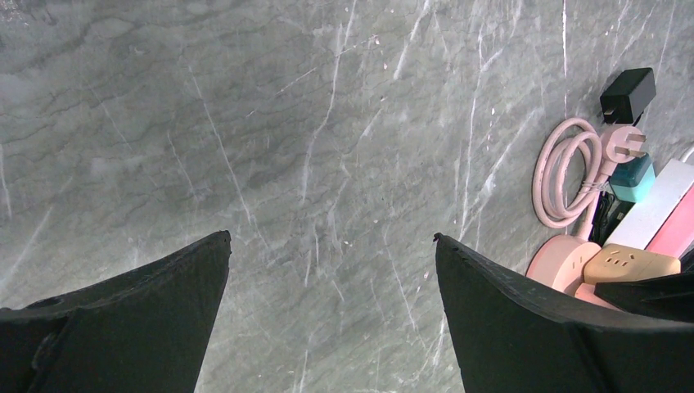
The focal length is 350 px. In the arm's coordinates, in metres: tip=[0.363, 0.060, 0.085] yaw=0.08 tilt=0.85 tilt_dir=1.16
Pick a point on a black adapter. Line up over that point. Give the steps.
Black adapter: pixel (628, 96)
Spot straight below the gripper: (277, 209)
Offset right in the image ≈ 0.344 m
Offset up in the image ≈ 0.087 m
Image right, in the arm's axes = (cos(yaw), sin(yaw)) = (cos(0.08), sin(0.08)) = (0.997, 0.080)
Image up, in the arm's axes = (-sin(yaw), cos(yaw)) = (-0.080, 0.997)
Move = offset right × image right + offset up × image up = 0.344 × (0.997, 0.080) + 0.087 × (-0.080, 0.997) = (0.336, 0.114) m
New position = tip + move = (0.363, 0.060) + (0.336, 0.114) = (0.699, 0.174) m
Distance to move = √(0.336² + 0.114²) = 0.355 m
Lined up before moving (within 0.02 m)? 0.355 ≥ 0.02, so no
